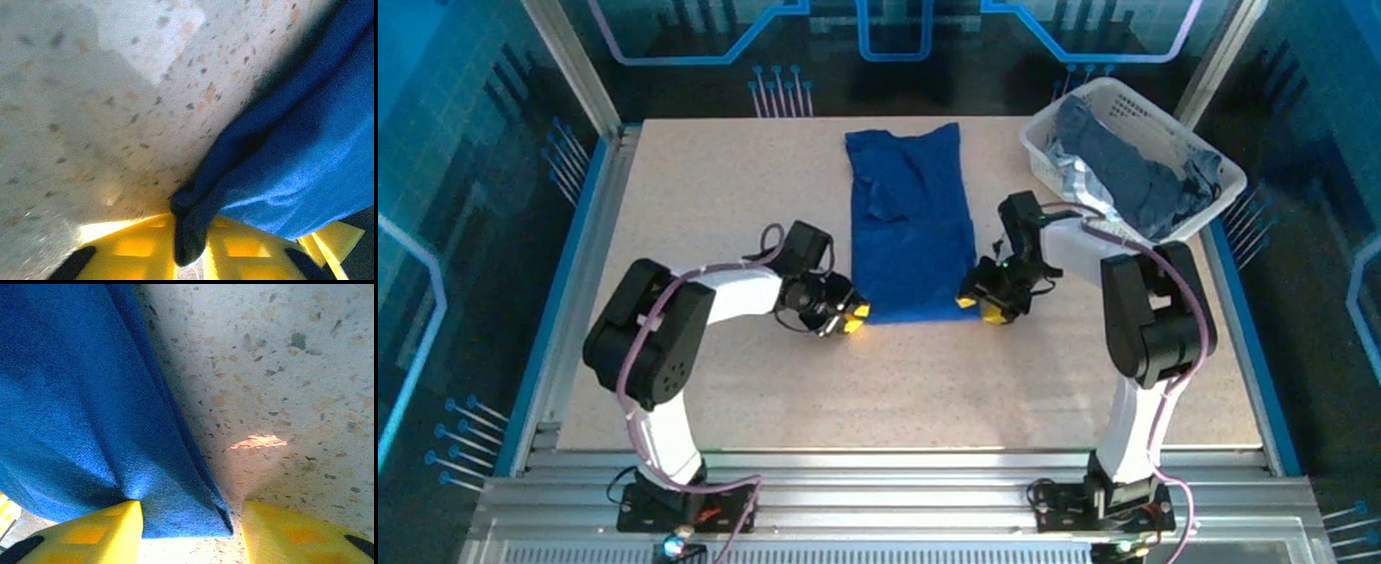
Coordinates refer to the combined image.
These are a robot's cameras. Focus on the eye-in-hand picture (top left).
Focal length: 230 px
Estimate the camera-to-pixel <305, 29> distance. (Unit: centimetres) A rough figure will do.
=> 6
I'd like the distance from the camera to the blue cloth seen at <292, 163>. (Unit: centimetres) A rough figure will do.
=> 8
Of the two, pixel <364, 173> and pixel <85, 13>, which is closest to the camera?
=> pixel <85, 13>
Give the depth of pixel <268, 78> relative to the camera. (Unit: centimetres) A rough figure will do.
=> 7
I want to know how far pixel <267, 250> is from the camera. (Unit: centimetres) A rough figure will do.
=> 6
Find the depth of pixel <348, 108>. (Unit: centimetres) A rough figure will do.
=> 7
